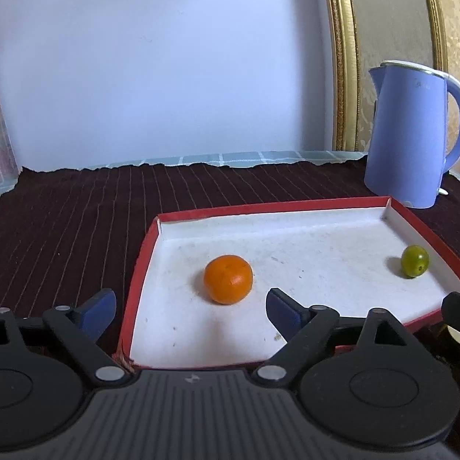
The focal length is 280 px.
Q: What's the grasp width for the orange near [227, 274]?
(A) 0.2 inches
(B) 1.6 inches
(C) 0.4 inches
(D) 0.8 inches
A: B
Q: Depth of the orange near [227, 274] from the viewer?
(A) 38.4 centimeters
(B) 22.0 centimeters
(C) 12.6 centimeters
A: B
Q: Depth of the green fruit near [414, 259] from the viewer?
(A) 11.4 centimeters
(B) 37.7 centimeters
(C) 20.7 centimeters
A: C
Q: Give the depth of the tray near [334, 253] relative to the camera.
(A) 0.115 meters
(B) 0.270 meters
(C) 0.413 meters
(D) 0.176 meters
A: B
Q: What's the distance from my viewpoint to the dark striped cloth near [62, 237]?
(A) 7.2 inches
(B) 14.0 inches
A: B
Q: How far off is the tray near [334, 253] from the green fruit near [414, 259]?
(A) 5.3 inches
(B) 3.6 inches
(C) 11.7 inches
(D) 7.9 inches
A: B
